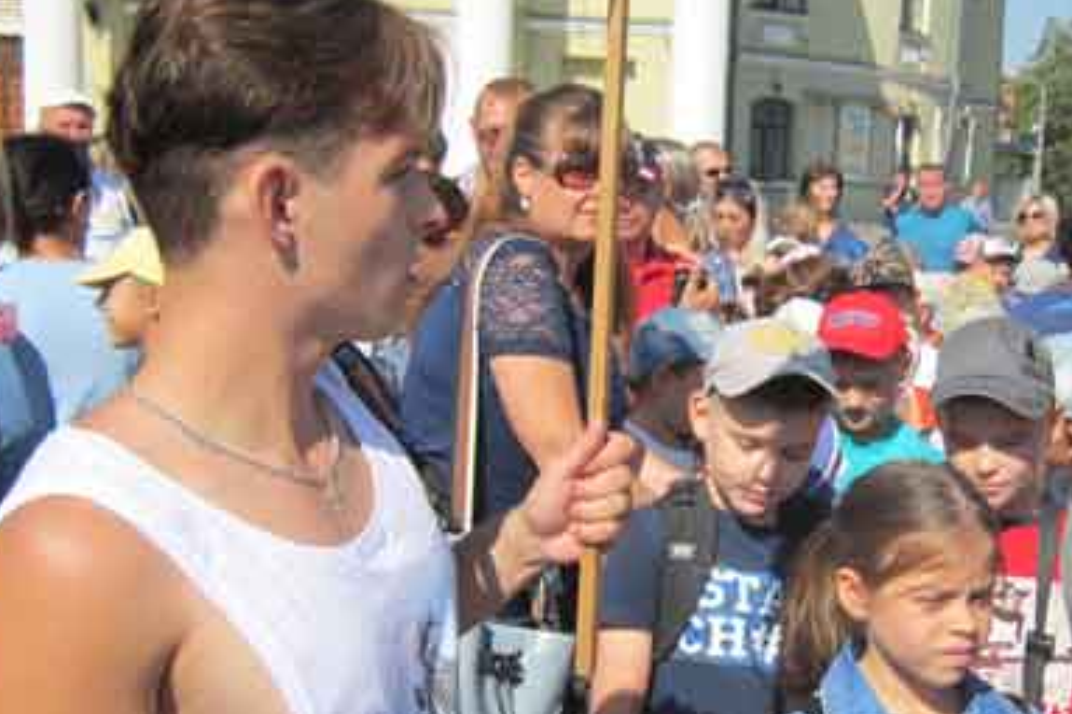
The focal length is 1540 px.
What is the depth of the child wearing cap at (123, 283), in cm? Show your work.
Edges: (137, 225), (137, 357)
True size ≈ 30.2 cm
Size in the image = 357 − 225 = 132 px
Distance = focal length × true size ÷ size in the image = 1540 × 30.2 ÷ 132 = 352.3 cm
